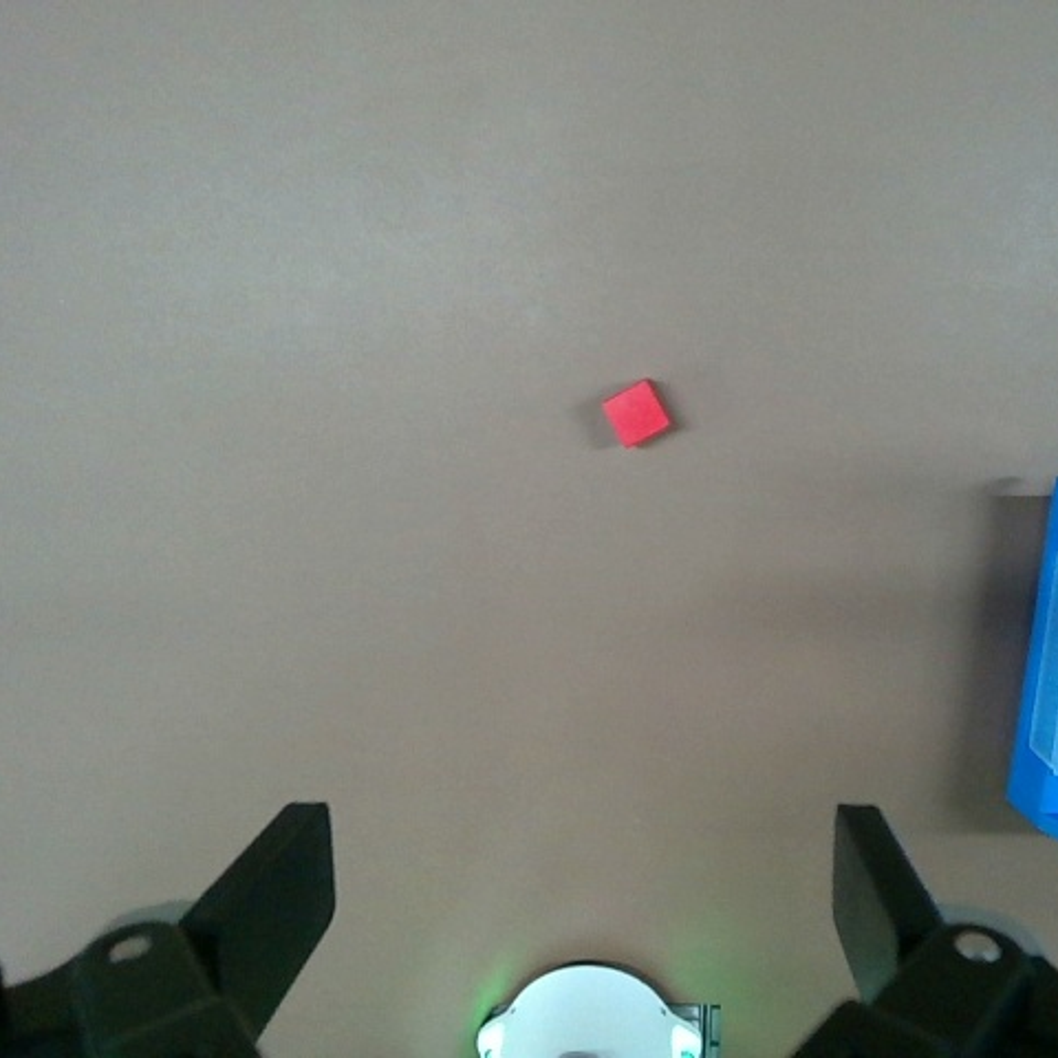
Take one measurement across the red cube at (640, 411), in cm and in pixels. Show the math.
Real size ≈ 3.6 cm
Opposite edges: (612, 426), (660, 402)
Apparent size = √((660 − 612)² + (426 − 402)²) = 54 px
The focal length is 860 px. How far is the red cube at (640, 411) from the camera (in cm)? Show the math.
Distance from the camera = focal length × real size ÷ apparent size = 860 × 3.6 ÷ 54 = 57.3 cm
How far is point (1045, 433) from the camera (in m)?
0.599
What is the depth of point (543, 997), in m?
0.690
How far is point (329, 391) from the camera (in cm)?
60.8
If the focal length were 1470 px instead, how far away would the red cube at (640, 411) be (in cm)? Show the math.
Distance from the camera = focal length × real size ÷ apparent size = 1470 × 3.6 ÷ 54 = 98.0 cm
